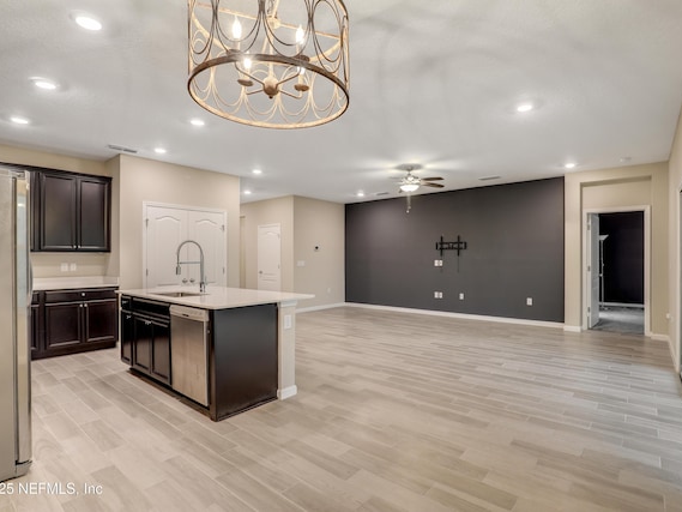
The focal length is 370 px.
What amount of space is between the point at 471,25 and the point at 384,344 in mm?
4203

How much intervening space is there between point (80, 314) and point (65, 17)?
13.2 feet

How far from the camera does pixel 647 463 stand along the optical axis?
89.4 inches

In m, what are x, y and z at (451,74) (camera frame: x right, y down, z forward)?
(0.92, -1.50, 3.03)

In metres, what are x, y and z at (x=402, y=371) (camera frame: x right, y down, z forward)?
(0.70, 1.32, 4.20)

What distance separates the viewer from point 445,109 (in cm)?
375

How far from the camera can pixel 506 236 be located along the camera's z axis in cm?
734

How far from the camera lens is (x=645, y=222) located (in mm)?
5864

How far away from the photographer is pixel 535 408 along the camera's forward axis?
123 inches

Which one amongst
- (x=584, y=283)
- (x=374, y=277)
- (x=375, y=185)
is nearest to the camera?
(x=584, y=283)

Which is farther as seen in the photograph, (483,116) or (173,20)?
(483,116)

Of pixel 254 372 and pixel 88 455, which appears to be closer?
pixel 88 455

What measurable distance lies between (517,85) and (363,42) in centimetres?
150

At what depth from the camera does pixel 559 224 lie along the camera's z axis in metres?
6.71

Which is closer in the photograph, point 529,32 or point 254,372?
point 529,32

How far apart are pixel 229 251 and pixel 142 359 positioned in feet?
9.68

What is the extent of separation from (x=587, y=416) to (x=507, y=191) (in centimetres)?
528

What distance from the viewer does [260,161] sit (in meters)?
5.82

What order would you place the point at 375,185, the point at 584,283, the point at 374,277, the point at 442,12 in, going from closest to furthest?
the point at 442,12 < the point at 584,283 < the point at 375,185 < the point at 374,277

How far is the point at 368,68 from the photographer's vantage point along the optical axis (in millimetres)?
2957

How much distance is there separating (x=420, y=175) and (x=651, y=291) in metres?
4.20

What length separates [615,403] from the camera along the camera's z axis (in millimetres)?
3217

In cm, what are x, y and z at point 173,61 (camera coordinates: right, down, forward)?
(-130, -151, 291)
